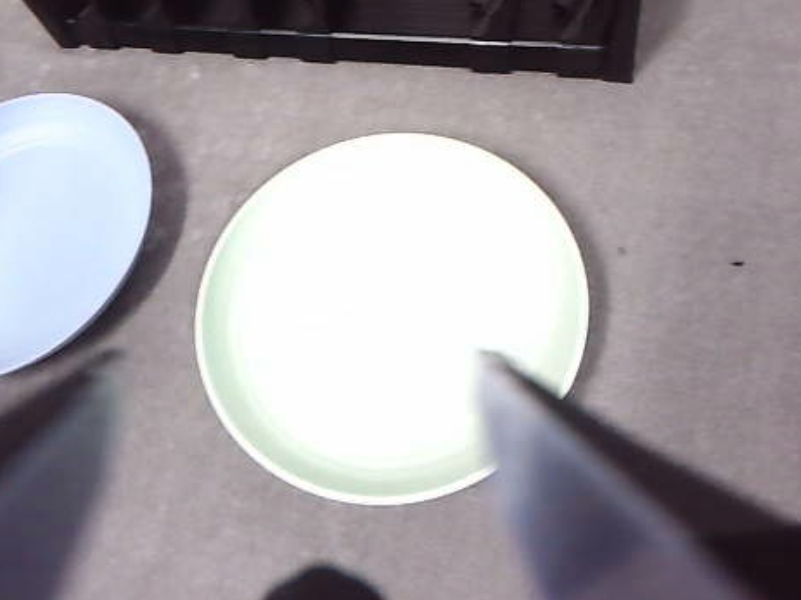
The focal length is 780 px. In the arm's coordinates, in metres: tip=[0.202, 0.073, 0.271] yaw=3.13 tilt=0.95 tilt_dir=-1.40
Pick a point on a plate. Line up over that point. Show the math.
Plate: at (393, 255)
Where the gripper would land: (448, 580)
Offset right in the image: about -0.015 m
Offset up in the image: about 0.164 m
Image right, in the arm's axes = (cos(yaw), sin(yaw)) = (cos(3.13), sin(3.13)) = (-1.000, 0.012)
Image up, in the arm's axes = (-sin(yaw), cos(yaw)) = (-0.012, -1.000)
Move = offset right * image right + offset up * image up = -0.015 * (-1.000, 0.012) + 0.164 * (-0.012, -1.000) = (0.013, -0.164) m
Target = tip + move = (0.202, 0.073) + (0.013, -0.164) = (0.215, -0.091) m
Distance to move = sqrt(0.013^2 + (-0.164)^2) = 0.165 m
Lined up before moving (within 0.02 m)? 0.165 >= 0.02, so no
